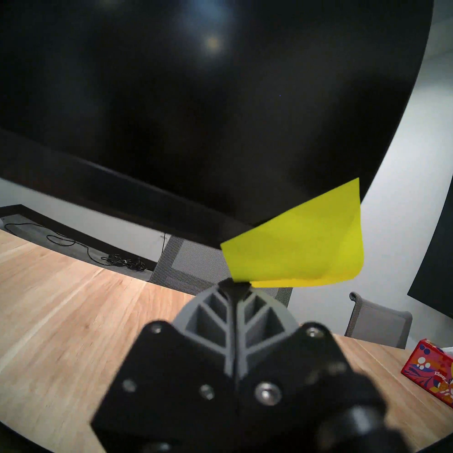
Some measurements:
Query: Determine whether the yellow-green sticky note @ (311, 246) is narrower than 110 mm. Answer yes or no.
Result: yes
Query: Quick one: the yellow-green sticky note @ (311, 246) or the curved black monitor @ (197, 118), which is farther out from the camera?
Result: yellow-green sticky note
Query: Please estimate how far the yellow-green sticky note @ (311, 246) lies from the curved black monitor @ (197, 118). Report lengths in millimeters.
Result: 76
